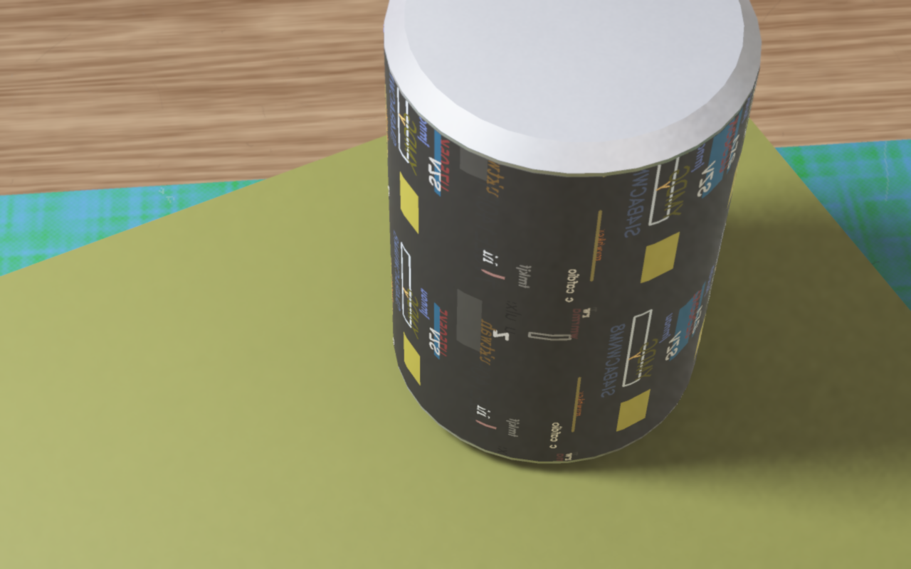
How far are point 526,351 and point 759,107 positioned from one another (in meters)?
1.166

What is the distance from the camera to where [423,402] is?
39.3 centimetres

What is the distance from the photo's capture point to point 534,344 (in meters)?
0.350

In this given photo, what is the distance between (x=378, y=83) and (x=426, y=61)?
118.2cm

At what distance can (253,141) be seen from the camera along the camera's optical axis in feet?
4.745

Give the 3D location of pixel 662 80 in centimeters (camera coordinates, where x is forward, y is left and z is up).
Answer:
(31.5, -3.9, 3.8)

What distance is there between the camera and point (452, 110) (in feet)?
1.020

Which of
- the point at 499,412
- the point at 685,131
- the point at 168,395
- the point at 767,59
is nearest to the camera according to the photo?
the point at 685,131

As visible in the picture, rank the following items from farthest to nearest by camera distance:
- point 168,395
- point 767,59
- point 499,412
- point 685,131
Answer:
point 767,59 > point 168,395 > point 499,412 > point 685,131

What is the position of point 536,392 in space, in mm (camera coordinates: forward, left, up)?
(364, -18, -24)

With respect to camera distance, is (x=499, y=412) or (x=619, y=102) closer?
(x=619, y=102)

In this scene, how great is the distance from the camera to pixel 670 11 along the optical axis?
12.85 inches

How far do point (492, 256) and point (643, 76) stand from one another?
0.152 feet

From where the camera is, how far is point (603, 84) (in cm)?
31.4

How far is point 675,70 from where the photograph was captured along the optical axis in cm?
31.7

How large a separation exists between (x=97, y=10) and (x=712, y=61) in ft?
4.262

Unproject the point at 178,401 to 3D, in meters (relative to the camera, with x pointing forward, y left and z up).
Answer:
(0.401, 0.066, -0.028)

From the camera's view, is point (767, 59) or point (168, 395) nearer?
point (168, 395)

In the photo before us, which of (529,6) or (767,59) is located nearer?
(529,6)

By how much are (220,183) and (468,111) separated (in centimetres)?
15.0

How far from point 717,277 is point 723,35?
114 mm

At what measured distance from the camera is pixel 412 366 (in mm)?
388

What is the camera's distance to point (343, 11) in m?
1.545
